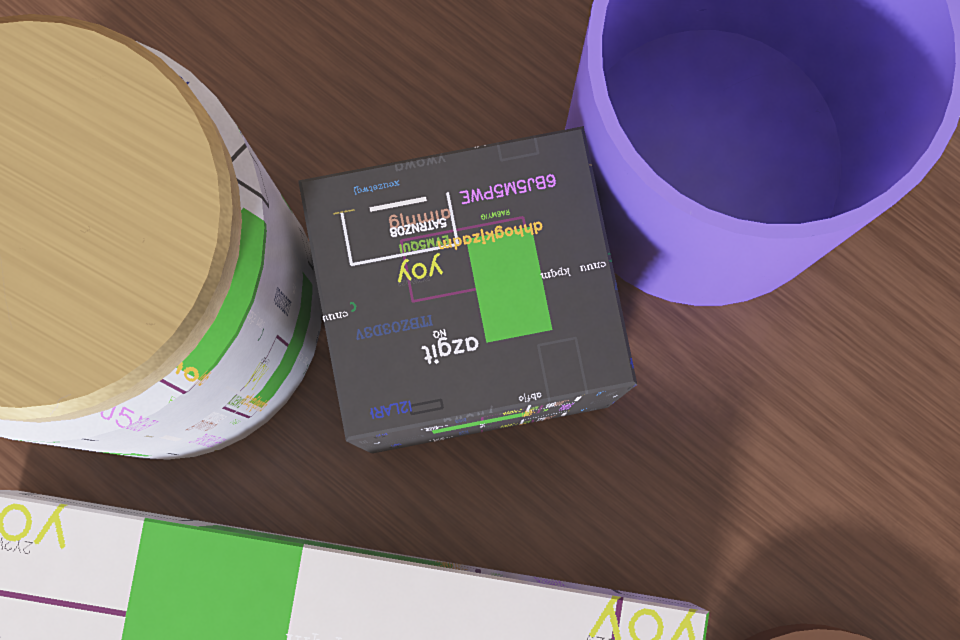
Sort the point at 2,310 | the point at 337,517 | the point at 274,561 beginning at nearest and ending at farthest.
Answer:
the point at 2,310
the point at 274,561
the point at 337,517

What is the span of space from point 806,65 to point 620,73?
0.051 m

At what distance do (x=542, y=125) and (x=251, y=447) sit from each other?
12.0 centimetres

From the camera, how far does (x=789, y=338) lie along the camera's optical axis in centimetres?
41.7

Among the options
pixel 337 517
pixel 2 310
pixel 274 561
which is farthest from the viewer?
pixel 337 517

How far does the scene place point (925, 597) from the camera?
0.408 m

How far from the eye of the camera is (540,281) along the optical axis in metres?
0.336

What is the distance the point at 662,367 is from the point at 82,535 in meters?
0.159

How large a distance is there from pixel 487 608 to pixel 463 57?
0.508 feet

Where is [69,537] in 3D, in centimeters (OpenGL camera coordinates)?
(-10.1, -5.3, -37.3)

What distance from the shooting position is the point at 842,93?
40.5 cm

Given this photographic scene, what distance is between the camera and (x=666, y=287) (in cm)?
40.0

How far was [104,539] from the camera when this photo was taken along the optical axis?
0.373 meters

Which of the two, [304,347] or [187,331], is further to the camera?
[304,347]

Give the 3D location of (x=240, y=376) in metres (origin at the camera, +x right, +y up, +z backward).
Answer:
(-0.052, -0.012, -0.330)

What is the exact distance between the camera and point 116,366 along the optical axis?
278 millimetres

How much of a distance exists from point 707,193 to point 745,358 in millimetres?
47

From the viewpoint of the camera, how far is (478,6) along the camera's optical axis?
1.406 feet

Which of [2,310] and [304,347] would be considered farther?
[304,347]

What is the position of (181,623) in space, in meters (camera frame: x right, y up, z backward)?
(-0.073, -0.074, -0.371)

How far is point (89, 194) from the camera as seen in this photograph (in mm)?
281

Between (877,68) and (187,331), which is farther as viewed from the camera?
(877,68)
